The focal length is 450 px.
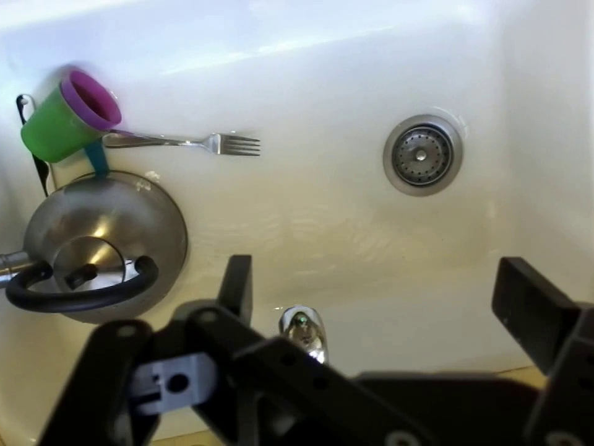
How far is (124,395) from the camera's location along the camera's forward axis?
88 millimetres

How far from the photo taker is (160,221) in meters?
0.577

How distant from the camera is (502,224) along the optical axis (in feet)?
2.151

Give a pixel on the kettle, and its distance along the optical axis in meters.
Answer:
(135, 217), 0.551 meters

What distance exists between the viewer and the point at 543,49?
0.527 meters

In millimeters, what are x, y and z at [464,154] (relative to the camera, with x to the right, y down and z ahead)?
(234, -95, 640)

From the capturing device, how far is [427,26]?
588 mm

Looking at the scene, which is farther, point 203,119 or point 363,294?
point 363,294

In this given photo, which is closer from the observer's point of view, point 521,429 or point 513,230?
point 521,429

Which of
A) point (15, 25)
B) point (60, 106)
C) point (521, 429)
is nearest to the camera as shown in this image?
point (521, 429)

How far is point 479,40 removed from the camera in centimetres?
59.4

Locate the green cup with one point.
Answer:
[54, 127]

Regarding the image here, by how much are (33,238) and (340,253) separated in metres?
0.394

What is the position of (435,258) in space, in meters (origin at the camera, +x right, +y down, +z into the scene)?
(0.203, 0.052, 0.670)

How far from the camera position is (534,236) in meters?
0.610

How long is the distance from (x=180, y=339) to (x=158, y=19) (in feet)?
1.699

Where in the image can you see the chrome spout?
(305, 328)

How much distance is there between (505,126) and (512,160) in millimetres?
47

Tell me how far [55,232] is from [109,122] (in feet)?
0.482

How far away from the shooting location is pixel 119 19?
50.1 centimetres
